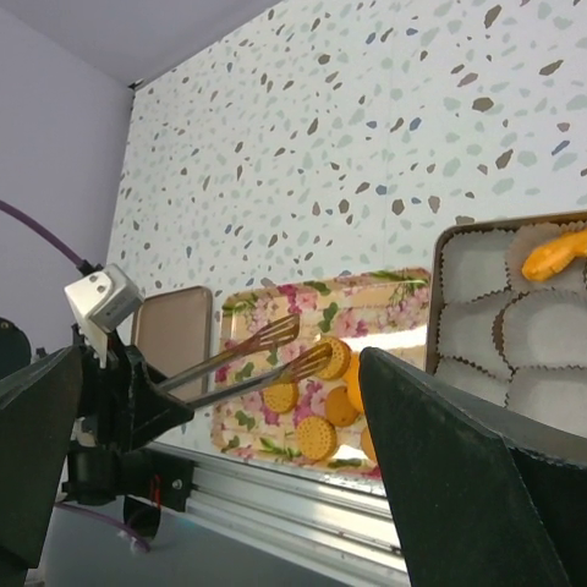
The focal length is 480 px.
- To set a cup at the far left of the pair in the image, next to which object should it go, the golden-brown round cookie @ (280, 398) or the orange fish-shaped cookie @ (549, 259)?
a. the orange fish-shaped cookie
b. the golden-brown round cookie
- b
- If the white paper cup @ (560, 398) and the golden-brown round cookie @ (280, 398) traded places in a tray, with the golden-brown round cookie @ (280, 398) moving to where the white paper cup is, which way in the image would the golden-brown round cookie @ (280, 398) move, right or left?
a. right
b. left
- a
- If the orange fish-shaped cookie @ (549, 259) were picked up and set down right beside the golden-brown round cookie @ (280, 398), would it have moved mostly toward the camera or away from the camera?
a. away from the camera
b. toward the camera
- a
- In a depth map from this camera where larger values mean farther, would the golden-brown round cookie @ (280, 398) have a larger value than the white paper cup?
a. yes
b. no
- a
- From the camera's view, if the gripper moved a little rightward, would the space between it and the white paper cup get smaller or larger?
a. smaller
b. larger
- a
